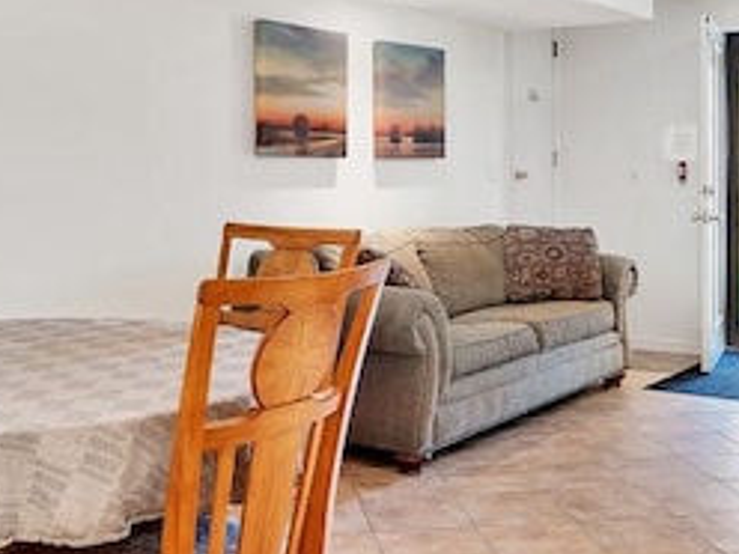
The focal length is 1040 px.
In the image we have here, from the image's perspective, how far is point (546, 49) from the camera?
7.17 m

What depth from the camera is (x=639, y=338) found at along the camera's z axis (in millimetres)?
7120

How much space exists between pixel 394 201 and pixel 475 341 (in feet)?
5.03

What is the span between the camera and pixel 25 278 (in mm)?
3893

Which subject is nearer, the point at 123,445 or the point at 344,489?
the point at 123,445

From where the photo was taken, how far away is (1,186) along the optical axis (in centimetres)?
377

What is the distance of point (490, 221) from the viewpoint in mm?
6811

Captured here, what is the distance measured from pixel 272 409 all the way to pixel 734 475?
289 cm

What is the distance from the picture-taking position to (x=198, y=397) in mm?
1745

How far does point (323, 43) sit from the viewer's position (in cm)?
519

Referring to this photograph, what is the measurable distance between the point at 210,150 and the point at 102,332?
202 centimetres

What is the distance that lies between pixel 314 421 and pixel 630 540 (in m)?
1.93

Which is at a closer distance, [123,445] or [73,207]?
[123,445]

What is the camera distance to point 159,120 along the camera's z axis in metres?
4.38

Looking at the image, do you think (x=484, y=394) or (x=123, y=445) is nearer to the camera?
(x=123, y=445)

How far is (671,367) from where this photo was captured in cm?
635

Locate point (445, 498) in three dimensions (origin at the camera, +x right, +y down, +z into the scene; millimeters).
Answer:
(282, 807, 3931)

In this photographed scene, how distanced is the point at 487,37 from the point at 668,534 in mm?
3967

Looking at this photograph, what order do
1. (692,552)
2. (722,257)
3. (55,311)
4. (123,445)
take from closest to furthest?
1. (123,445)
2. (692,552)
3. (55,311)
4. (722,257)

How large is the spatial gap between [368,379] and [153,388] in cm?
226

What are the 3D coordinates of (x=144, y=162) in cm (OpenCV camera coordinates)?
(-94, -49, 433)

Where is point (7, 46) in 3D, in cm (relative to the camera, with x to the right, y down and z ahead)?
(-132, -85, 373)

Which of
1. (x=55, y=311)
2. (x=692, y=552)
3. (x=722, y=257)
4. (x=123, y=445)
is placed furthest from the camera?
(x=722, y=257)
